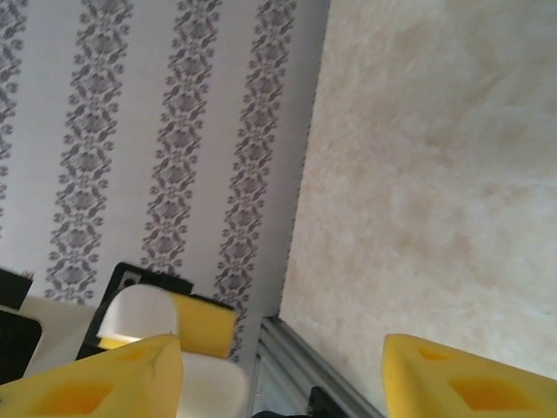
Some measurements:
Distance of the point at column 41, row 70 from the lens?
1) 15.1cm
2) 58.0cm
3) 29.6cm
2
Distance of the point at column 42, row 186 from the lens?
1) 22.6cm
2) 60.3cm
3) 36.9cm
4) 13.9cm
2
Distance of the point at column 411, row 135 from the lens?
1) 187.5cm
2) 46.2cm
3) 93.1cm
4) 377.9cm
2
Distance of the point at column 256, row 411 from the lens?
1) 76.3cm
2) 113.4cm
1
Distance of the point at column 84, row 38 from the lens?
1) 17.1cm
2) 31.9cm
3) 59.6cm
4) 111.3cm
3
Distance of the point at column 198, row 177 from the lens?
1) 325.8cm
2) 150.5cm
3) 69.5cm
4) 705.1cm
3
